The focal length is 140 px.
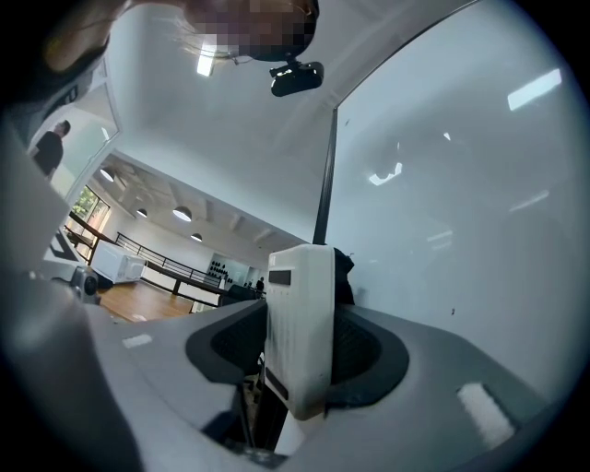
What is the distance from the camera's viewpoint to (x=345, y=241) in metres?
0.158

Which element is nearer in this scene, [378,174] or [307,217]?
[378,174]

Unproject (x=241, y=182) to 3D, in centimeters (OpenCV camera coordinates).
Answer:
(-94.8, -93.7, 227.1)

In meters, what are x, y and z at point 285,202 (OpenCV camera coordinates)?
(-0.190, -0.657, 2.727)

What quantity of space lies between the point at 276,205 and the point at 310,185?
100.5 centimetres

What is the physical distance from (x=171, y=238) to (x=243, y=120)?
19.643 ft

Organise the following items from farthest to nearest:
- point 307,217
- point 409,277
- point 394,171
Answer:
point 307,217 → point 394,171 → point 409,277

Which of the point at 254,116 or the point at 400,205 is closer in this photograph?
the point at 400,205

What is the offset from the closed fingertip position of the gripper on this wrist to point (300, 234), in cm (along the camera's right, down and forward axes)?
(13.2, -6.3, 269.1)

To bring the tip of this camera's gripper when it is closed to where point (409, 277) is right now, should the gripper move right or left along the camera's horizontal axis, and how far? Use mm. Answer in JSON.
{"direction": "right", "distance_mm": 96}

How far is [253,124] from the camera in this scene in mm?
2020

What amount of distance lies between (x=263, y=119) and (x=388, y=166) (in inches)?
106.29

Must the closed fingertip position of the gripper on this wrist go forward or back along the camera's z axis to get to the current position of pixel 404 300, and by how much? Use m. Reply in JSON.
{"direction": "back", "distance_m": 0.023}

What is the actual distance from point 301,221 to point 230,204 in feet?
4.720

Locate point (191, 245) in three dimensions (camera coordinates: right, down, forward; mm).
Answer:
(-4782, 489, 5541)

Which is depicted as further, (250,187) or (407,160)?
(250,187)

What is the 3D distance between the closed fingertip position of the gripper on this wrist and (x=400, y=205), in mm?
135

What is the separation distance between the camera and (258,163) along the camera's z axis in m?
2.451

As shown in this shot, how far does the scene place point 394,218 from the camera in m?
0.115

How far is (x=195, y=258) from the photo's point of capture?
5.590 meters

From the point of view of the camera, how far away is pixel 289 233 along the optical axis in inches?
104.49

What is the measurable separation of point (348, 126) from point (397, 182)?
0.213 m

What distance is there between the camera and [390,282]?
0.099 metres

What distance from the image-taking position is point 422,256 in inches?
3.28

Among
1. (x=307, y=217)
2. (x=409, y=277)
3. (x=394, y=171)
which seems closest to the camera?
(x=409, y=277)

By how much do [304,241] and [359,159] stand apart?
8.861ft

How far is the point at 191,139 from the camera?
1.825m
